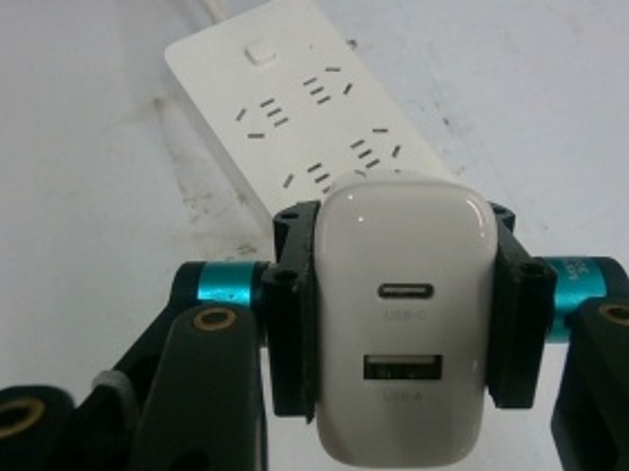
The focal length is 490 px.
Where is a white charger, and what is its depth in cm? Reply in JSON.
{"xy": [404, 228], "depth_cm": 9.1}
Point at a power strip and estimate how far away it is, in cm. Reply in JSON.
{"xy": [308, 126], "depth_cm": 23.7}
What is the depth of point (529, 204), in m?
0.27
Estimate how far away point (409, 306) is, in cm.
9.4
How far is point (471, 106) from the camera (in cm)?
28.9
